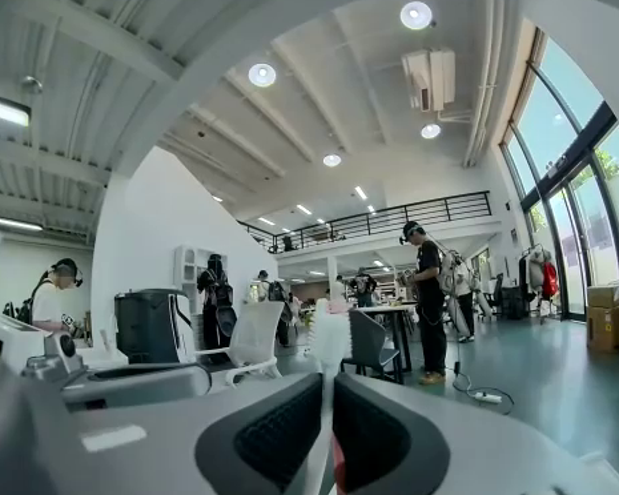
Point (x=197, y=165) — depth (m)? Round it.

6.42m.

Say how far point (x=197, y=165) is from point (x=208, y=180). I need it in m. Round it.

0.85m.

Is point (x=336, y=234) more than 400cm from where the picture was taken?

Yes.

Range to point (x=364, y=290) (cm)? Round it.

465cm.

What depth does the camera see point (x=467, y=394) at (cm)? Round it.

99cm.

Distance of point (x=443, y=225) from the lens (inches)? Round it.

183in.

